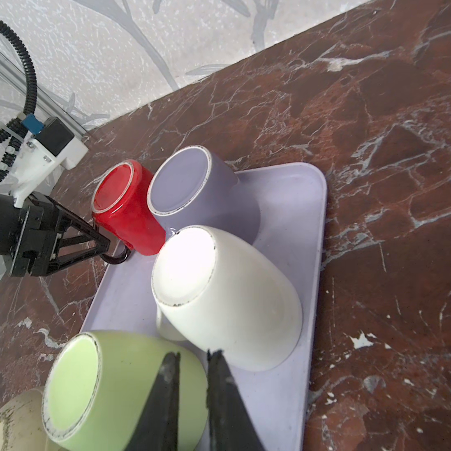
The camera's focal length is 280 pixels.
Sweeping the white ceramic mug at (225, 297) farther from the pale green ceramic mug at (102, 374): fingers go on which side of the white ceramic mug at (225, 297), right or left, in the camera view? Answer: left
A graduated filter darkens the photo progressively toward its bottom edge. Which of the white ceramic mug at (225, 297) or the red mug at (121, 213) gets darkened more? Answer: the white ceramic mug
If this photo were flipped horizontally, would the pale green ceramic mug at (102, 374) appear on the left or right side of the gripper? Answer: right
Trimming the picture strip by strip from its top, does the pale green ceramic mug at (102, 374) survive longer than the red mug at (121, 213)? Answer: yes
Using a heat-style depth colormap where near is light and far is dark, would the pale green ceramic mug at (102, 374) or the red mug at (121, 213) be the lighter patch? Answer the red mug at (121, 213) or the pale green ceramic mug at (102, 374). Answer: the pale green ceramic mug
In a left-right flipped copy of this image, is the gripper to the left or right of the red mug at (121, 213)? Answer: left
